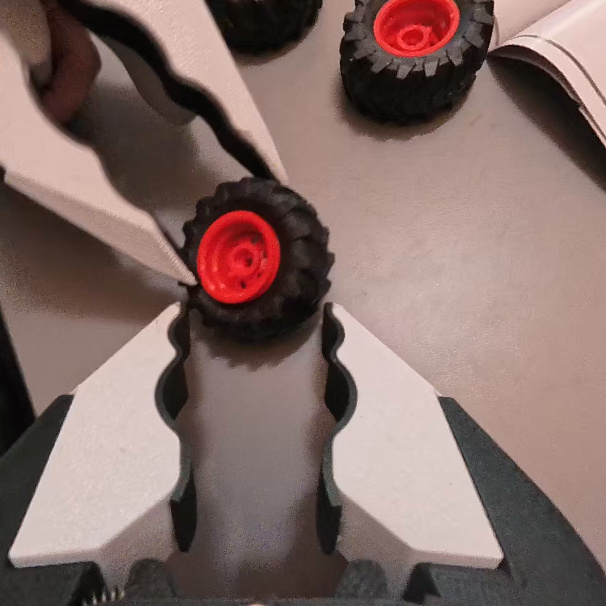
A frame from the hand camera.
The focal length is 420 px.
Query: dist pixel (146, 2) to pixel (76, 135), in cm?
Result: Just about 10.7 cm.
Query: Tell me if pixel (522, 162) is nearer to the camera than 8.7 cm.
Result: no
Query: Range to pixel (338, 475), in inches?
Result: The depth is 2.8 in.
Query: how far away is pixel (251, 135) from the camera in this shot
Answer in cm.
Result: 14.4 cm, roughly.
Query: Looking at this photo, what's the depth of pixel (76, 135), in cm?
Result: That's 21.1 cm.
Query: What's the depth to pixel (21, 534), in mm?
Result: Maybe 56 mm.
